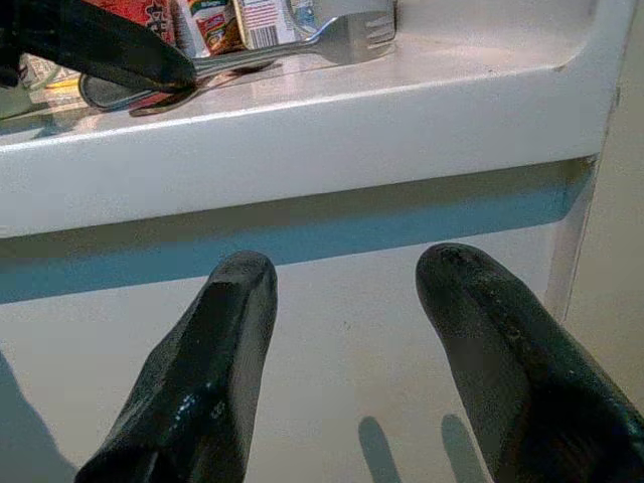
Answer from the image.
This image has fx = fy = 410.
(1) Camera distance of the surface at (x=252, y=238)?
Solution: 170 mm
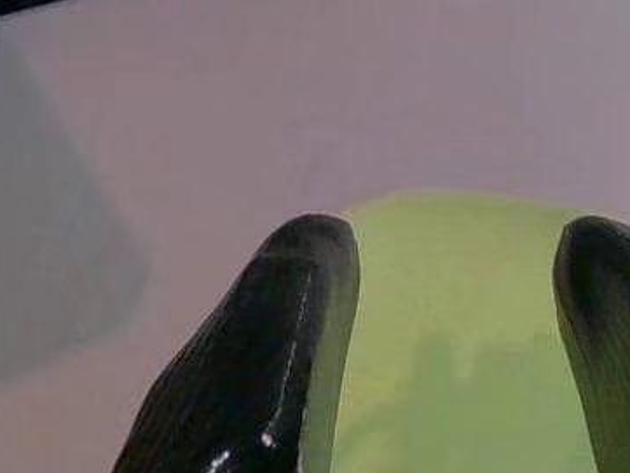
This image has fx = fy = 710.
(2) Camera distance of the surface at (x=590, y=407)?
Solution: 84 mm
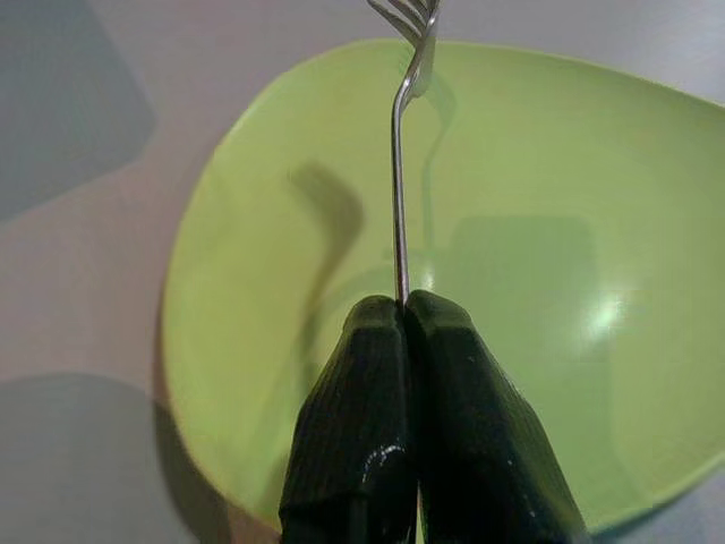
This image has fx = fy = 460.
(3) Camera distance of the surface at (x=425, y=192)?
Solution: 188 mm
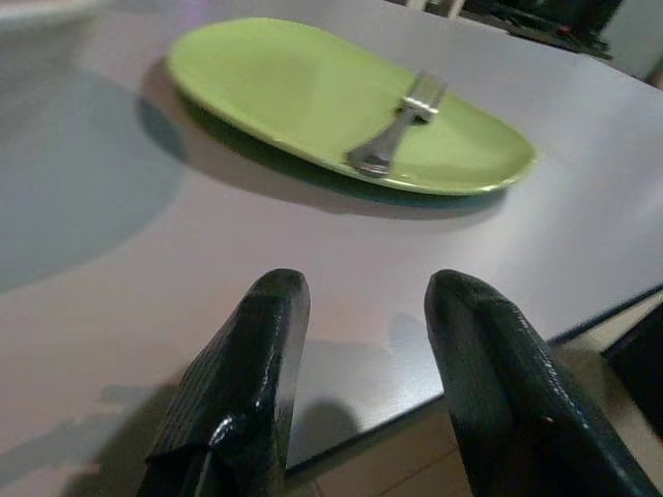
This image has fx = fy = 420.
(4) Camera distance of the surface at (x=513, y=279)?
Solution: 181 mm
